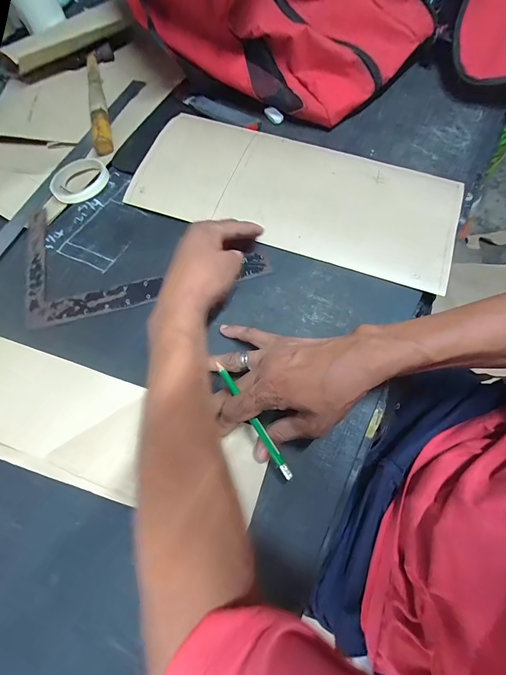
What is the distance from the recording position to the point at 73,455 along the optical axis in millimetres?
317

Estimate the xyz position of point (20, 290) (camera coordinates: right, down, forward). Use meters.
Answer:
(-0.295, -0.060, 0.406)

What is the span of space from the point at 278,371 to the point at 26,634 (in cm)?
30.4

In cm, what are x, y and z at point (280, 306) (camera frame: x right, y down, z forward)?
(3.3, -3.8, 39.1)

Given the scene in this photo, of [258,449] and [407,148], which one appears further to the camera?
[407,148]

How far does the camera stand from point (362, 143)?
48.7 cm

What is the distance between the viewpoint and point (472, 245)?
1.367 m

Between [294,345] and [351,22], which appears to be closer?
[294,345]

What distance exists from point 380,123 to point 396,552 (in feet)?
1.983

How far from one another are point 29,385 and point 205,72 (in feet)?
1.757

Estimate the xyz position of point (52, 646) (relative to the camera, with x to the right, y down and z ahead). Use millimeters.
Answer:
(-165, 255, 264)

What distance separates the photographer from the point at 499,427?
0.412 metres

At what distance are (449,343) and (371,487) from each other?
0.819ft

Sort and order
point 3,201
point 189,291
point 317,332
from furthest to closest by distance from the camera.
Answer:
point 3,201, point 317,332, point 189,291

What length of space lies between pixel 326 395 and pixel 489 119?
604mm

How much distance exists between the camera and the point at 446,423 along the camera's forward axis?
17.66 inches

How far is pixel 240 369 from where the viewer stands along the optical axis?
1.082 ft

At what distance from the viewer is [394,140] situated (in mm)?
497

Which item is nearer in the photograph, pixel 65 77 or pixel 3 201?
pixel 3 201

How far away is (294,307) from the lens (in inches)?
15.37

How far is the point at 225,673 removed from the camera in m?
0.135

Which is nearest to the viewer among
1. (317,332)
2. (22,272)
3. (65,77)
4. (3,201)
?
(317,332)

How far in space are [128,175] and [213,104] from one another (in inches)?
7.30
